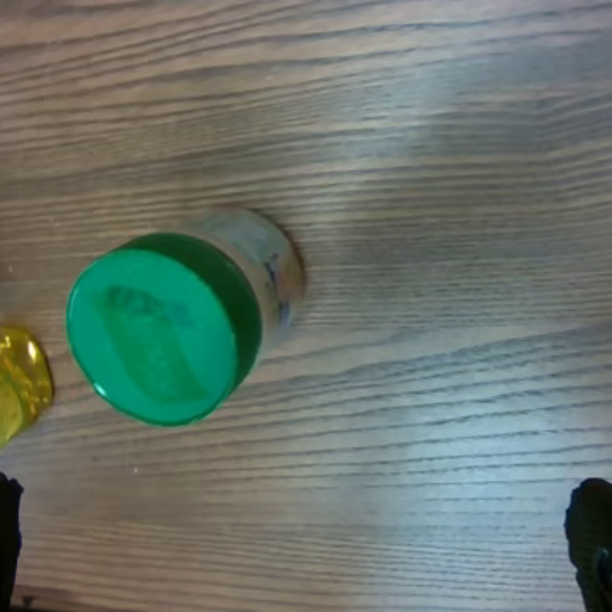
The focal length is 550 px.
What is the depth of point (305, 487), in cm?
29.3
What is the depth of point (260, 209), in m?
0.249
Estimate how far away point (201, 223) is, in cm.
21.4
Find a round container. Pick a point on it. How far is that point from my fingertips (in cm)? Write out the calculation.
Where the fingertips would meet: pixel (305, 506), depth: about 9.5 cm
Round container: pixel (184, 300), depth: about 17.8 cm
Ahead = object depth - fingertip depth = 17.8 - 9.5 = 8.3 cm
Right of the fingertips: about -3.9 cm
Down from the fingertips: about -3.6 cm
Distance = sqrt(ahead^2 + right^2 + down^2) = sqrt(8.3^2 + (-3.9)^2 + (-3.6)^2) = 9.9 cm
